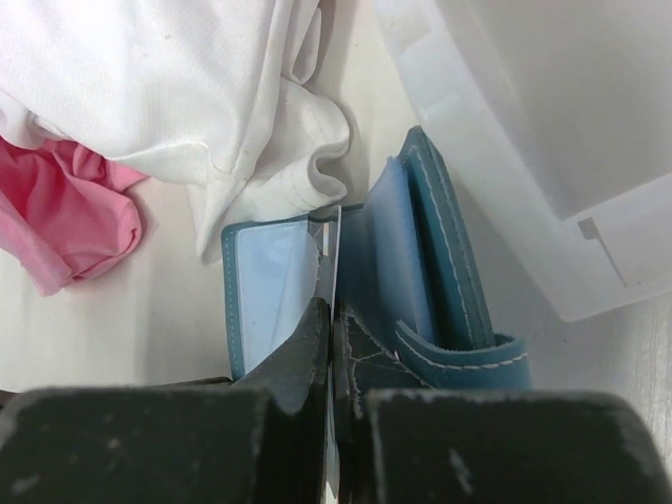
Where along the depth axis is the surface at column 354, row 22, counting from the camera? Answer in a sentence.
The distance between the lens and the surface at column 354, row 22 is 172 mm.
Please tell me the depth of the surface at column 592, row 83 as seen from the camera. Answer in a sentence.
From where the picture was taken, the surface at column 592, row 83 is about 129 mm away.
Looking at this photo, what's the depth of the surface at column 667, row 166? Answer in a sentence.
The camera's distance to the surface at column 667, row 166 comes out to 119 mm.
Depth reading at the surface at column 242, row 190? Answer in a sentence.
The image puts the surface at column 242, row 190 at a depth of 175 mm.
